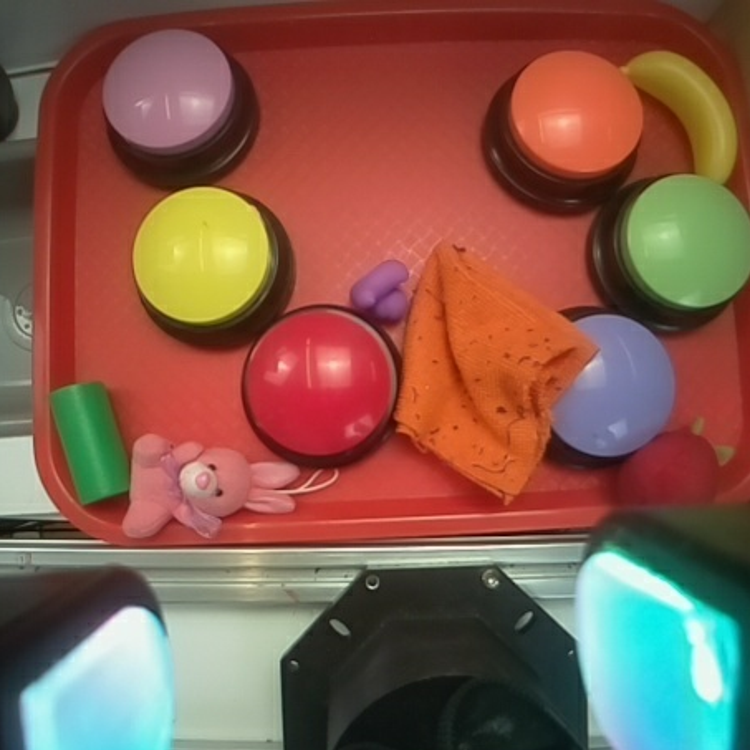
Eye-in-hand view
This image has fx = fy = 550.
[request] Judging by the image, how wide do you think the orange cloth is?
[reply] 8.4 centimeters
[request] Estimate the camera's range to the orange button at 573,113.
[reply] 26.6 centimeters
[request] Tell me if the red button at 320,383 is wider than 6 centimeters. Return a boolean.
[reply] true
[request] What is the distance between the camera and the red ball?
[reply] 24.9 centimeters
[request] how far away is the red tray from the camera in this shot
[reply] 29.5 centimeters
